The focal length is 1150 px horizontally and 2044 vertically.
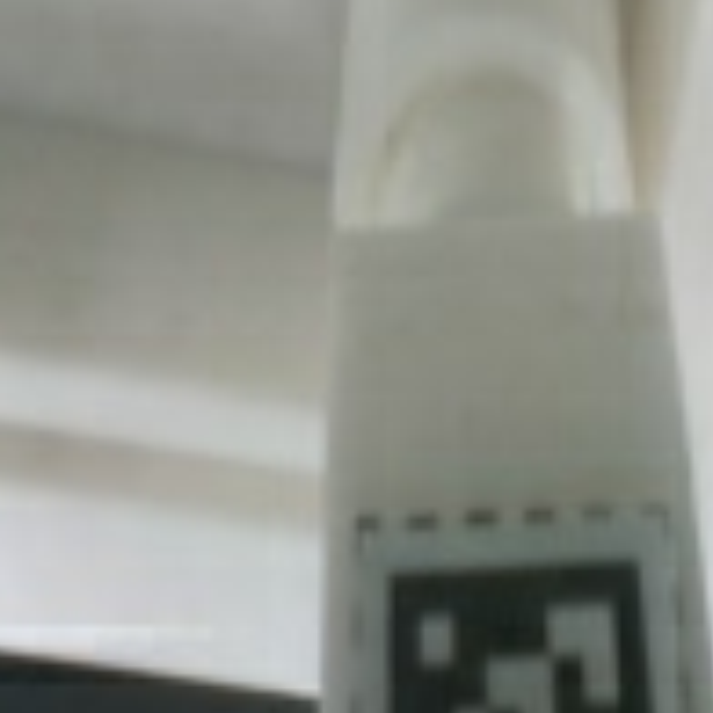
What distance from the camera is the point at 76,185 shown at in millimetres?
154

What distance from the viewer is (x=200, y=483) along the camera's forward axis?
0.15m

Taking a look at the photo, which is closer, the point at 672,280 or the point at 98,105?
the point at 672,280

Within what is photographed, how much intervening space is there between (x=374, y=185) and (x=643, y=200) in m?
0.03

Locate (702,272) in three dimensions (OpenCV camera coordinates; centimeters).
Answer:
(3.9, -0.5, 12.8)

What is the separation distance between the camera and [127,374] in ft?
0.47

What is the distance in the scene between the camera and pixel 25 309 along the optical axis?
145 mm

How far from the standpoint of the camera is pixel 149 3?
5.90 inches

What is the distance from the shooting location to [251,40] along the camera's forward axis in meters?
0.15

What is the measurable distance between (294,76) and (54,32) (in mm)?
31

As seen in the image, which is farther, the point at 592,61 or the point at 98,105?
the point at 98,105

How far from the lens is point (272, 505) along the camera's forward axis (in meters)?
0.15

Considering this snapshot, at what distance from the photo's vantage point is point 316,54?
0.492 feet

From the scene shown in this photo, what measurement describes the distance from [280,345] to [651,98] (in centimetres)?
4.8

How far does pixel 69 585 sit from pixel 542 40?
0.256 ft

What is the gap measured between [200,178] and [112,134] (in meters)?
0.01

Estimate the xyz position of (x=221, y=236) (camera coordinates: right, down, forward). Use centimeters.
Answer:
(-1.7, -0.9, 15.2)

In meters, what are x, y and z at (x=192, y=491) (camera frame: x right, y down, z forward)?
(-0.021, 0.010, 0.148)

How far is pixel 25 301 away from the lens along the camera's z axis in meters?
0.15
